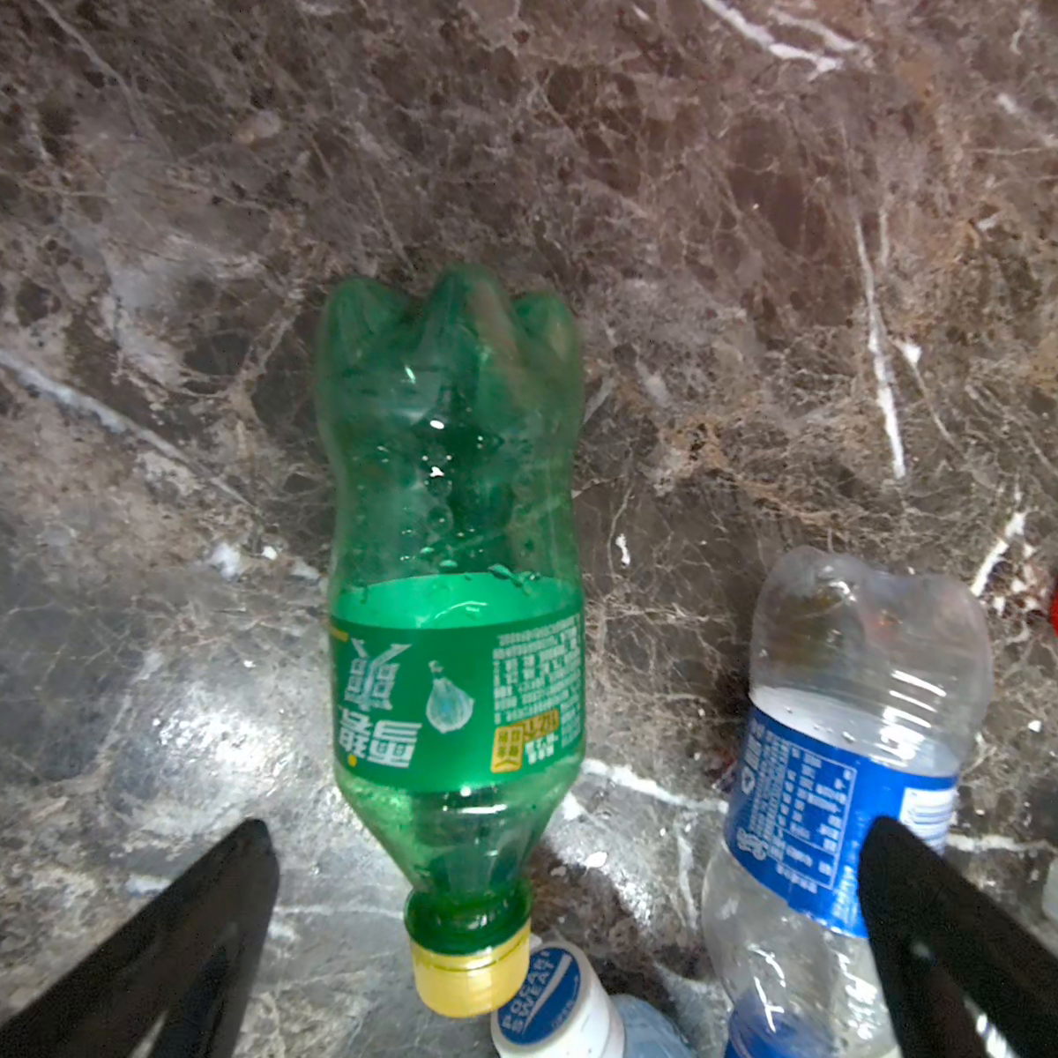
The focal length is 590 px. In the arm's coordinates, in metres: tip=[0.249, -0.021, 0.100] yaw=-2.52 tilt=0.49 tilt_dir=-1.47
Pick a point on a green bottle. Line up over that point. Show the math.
Green bottle: at (451, 380)
Going straight down, the gripper lands at: (517, 767)
Offset right in the image ≈ -0.012 m
Offset up in the image ≈ 0.075 m
Image right, in the arm's axes = (cos(yaw), sin(yaw)) = (cos(-2.52), sin(-2.52)) = (-0.813, -0.582)
Image up, in the arm's axes = (-sin(yaw), cos(yaw)) = (0.582, -0.813)
Move = offset right * image right + offset up * image up = -0.012 * (-0.813, -0.582) + 0.075 * (0.582, -0.813) = (0.053, -0.054) m
Goal = tip + move = (0.249, -0.021) + (0.053, -0.054) = (0.302, -0.075) m
Length of the move = sqrt(0.053^2 + (-0.054)^2) = 0.076 m
Lined up to begin with (within 0.02 m)? 0.076 >= 0.02, so no
